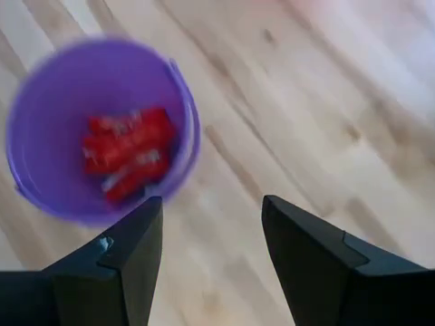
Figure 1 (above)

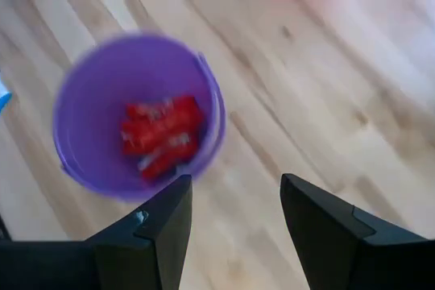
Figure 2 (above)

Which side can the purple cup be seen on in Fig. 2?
Left
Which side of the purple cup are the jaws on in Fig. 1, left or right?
Right
